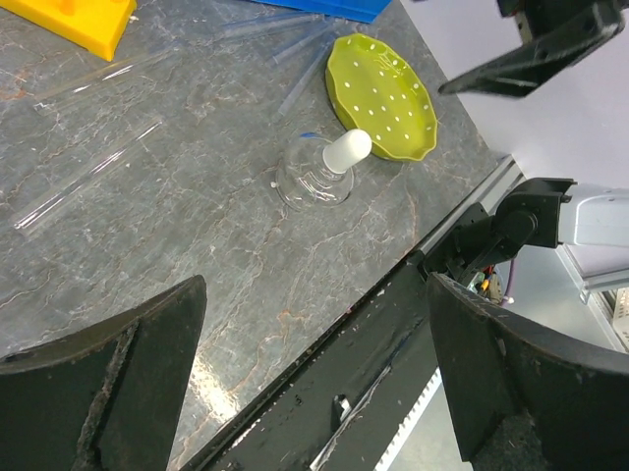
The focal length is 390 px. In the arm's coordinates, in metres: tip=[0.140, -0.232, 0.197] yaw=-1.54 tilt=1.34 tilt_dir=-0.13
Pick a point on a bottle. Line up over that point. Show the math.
Bottle: at (315, 176)
Where the gripper would land: (179, 344)
Offset right in the image ≈ 0.089 m
Offset up in the image ≈ 0.153 m
Image right, in the arm's axes = (cos(yaw), sin(yaw)) = (cos(-1.54), sin(-1.54)) = (0.031, -1.000)
Image up, in the arm's axes = (-sin(yaw), cos(yaw)) = (1.000, 0.031)
Move = offset right * image right + offset up * image up = 0.089 * (0.031, -1.000) + 0.153 * (1.000, 0.031) = (0.156, -0.084) m
Goal = tip + move = (0.140, -0.232) + (0.156, -0.084) = (0.296, -0.316) m
Length of the move = sqrt(0.156^2 + (-0.084)^2) = 0.177 m
Lined up before moving (within 0.02 m)? 0.177 >= 0.02, so no
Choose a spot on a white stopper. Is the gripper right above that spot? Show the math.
White stopper: at (341, 154)
Where the gripper would land: (179, 344)
Offset right in the image ≈ 0.092 m
Offset up in the image ≈ 0.157 m
Image right, in the arm's axes = (cos(yaw), sin(yaw)) = (cos(-1.54), sin(-1.54)) = (0.031, -1.000)
Image up, in the arm's axes = (-sin(yaw), cos(yaw)) = (1.000, 0.031)
Move = offset right * image right + offset up * image up = 0.092 * (0.031, -1.000) + 0.157 * (1.000, 0.031) = (0.160, -0.087) m
Goal = tip + move = (0.140, -0.232) + (0.160, -0.087) = (0.300, -0.319) m
Length of the move = sqrt(0.160^2 + (-0.087)^2) = 0.182 m
Lined up (within 0.02 m)? 0.182 >= 0.02, so no
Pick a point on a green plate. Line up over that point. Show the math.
Green plate: at (378, 97)
Where the gripper would land: (179, 344)
Offset right in the image ≈ 0.218 m
Offset up in the image ≈ 0.349 m
Image right, in the arm's axes = (cos(yaw), sin(yaw)) = (cos(-1.54), sin(-1.54)) = (0.031, -1.000)
Image up, in the arm's axes = (-sin(yaw), cos(yaw)) = (1.000, 0.031)
Move = offset right * image right + offset up * image up = 0.218 * (0.031, -1.000) + 0.349 * (1.000, 0.031) = (0.356, -0.207) m
Goal = tip + move = (0.140, -0.232) + (0.356, -0.207) = (0.496, -0.439) m
Length of the move = sqrt(0.356^2 + (-0.207)^2) = 0.412 m
Lined up before moving (within 0.02 m)? 0.412 >= 0.02, so no
